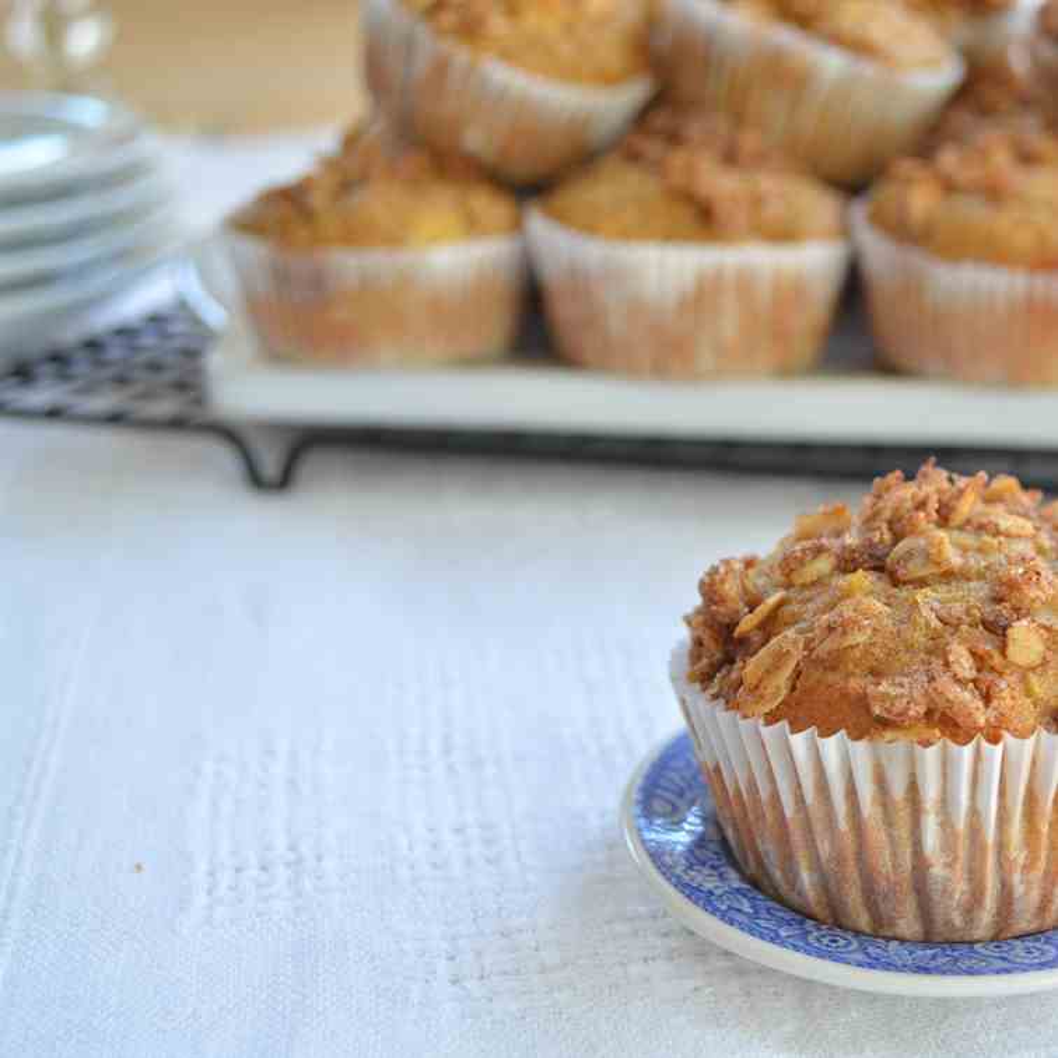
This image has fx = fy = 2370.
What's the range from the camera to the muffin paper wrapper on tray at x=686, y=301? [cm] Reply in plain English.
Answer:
Its depth is about 52.3 cm.
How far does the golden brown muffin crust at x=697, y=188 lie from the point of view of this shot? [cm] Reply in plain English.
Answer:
The golden brown muffin crust at x=697, y=188 sits about 51.5 cm away.
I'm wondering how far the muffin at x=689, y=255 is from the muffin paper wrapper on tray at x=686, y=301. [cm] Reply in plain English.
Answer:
Straight line: 1.2 cm.
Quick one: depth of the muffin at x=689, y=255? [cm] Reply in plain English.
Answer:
Looks like 51.6 cm.
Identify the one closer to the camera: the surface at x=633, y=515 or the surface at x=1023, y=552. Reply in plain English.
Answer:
The surface at x=1023, y=552 is closest.
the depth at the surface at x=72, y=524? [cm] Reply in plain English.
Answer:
I'd estimate 52.7 cm.
